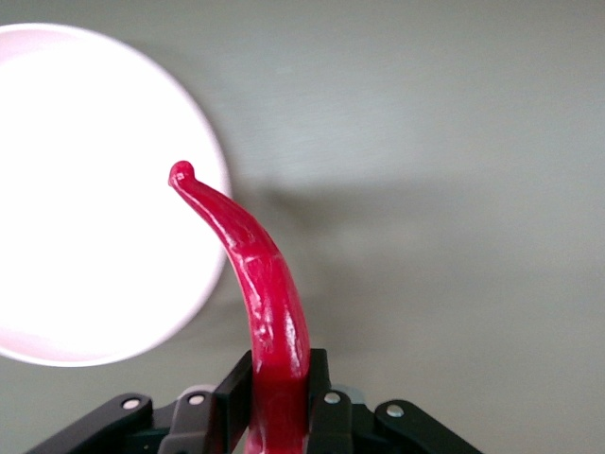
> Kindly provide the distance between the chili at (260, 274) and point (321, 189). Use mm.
113 mm
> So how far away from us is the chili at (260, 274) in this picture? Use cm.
13.1 cm
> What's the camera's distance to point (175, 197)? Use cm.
22.8 cm
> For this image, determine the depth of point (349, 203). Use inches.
9.2 in
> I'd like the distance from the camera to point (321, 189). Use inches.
9.2 in
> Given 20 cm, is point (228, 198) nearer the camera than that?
yes
